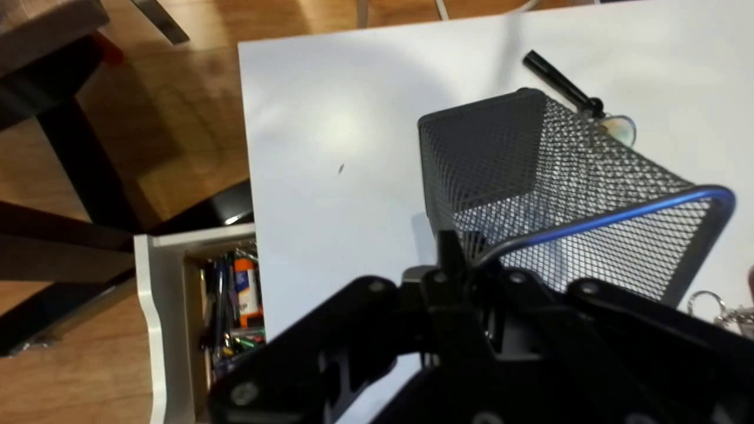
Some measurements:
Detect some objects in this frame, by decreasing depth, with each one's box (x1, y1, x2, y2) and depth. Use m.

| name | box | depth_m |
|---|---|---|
| white drawer | [134, 224, 255, 424] | 0.584 |
| black magnifying glass | [523, 50, 637, 147] | 0.320 |

